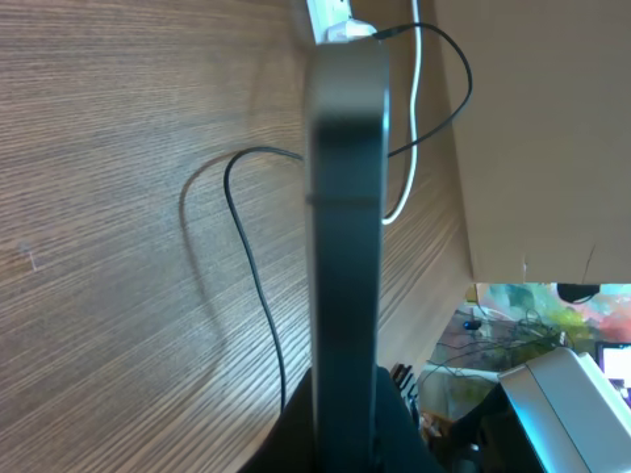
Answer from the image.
closer to viewer the phone at column 347, row 237 vs pixel column 397, row 285: the phone at column 347, row 237
pixel column 523, row 334 to the phone at column 347, row 237 straight line: 2.623 metres
pixel column 604, row 315 distance from lens: 2.107 metres
